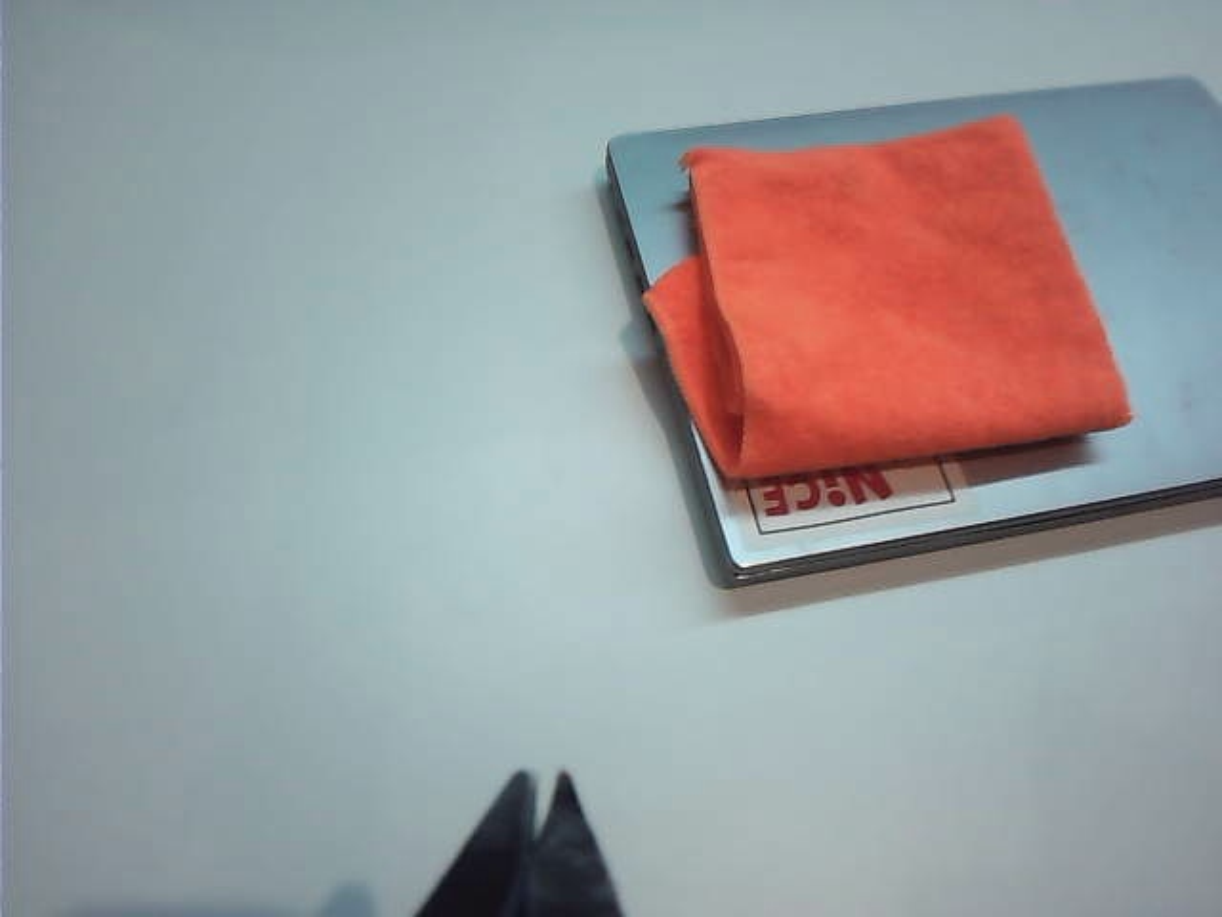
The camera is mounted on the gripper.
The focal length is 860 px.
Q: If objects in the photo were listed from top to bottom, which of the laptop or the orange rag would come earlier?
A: the laptop
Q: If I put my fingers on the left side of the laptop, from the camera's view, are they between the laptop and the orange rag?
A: yes
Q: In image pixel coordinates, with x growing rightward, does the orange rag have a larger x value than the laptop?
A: no
